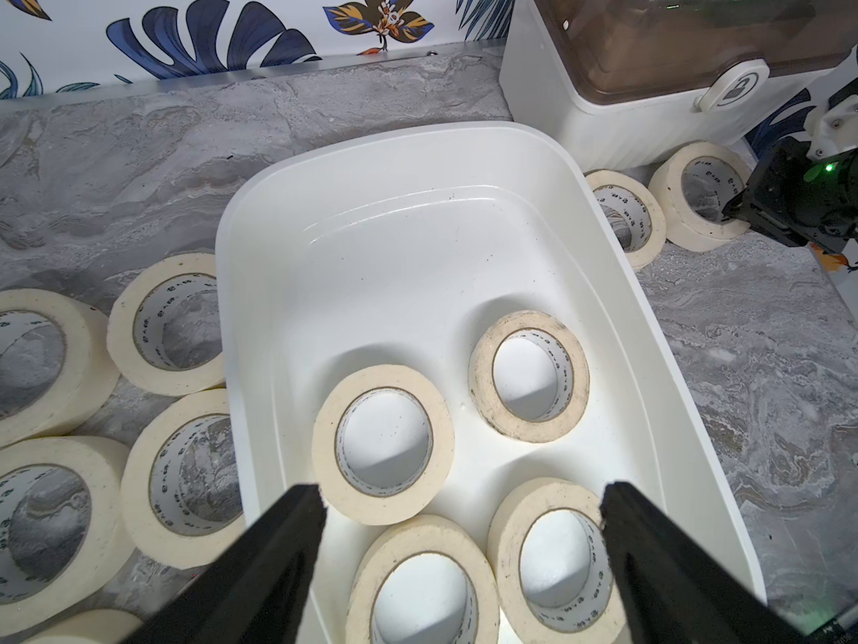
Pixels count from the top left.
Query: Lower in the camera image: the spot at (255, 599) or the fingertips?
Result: The spot at (255, 599) is lower in the camera image.
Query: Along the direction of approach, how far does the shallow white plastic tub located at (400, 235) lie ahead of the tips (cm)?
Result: Something like 31.7 cm.
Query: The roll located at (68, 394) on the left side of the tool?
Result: Yes
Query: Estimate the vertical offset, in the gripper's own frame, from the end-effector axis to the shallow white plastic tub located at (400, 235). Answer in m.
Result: Go 0.028 m down.
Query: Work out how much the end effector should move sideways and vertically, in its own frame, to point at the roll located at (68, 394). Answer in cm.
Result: Shift 30.1 cm to the left and 9.5 cm down.
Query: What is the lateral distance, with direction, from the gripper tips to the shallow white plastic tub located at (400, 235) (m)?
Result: Should be 0.067 m to the left.
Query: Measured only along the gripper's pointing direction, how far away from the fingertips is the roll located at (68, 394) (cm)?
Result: Approximately 15.3 cm.
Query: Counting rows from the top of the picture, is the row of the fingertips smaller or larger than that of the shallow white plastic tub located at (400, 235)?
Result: The row number is larger for the fingertips.
